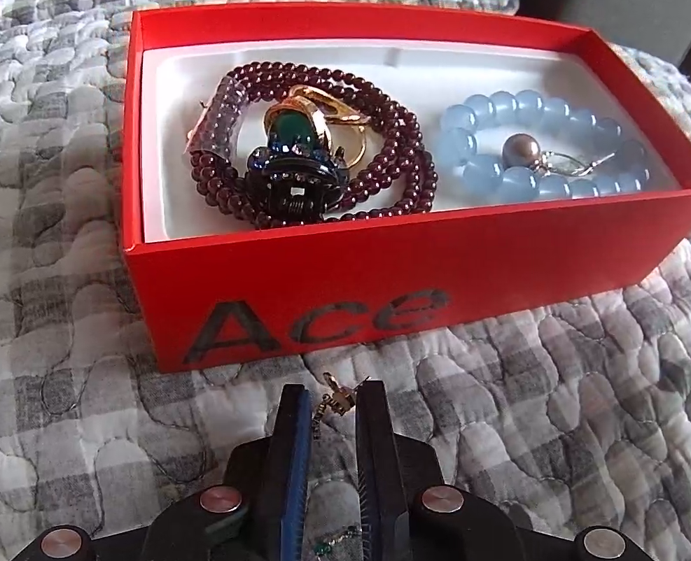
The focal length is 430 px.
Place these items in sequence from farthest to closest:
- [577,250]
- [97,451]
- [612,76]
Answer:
[612,76] → [577,250] → [97,451]

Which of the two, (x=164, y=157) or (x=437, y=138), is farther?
(x=437, y=138)

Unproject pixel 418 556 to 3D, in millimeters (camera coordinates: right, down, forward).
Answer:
(11, 41, 68)

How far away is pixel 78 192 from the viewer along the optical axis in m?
0.160

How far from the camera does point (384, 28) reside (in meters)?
0.163

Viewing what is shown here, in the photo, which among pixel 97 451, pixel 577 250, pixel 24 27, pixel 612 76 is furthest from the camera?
pixel 24 27

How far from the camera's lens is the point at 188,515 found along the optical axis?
7.0 centimetres

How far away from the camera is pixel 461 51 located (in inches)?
6.80

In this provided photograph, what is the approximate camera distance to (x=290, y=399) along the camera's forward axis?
0.109 metres

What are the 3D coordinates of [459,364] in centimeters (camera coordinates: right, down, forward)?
(3.5, 2.6, 15.3)

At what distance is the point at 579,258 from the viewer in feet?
0.473

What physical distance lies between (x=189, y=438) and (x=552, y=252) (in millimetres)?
110

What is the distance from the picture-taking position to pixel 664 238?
15.0cm

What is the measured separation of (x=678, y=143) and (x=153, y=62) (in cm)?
17.9

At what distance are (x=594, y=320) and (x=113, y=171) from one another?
18.0 centimetres

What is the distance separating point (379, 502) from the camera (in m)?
0.079

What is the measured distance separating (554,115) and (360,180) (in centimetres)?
8.0

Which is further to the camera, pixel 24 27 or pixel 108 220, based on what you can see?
pixel 24 27

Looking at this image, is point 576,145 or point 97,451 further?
point 576,145

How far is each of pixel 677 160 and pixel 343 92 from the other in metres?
0.121

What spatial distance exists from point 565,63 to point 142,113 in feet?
0.529

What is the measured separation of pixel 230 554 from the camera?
0.220 feet

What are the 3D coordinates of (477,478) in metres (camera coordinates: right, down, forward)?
(0.037, 0.055, 0.132)
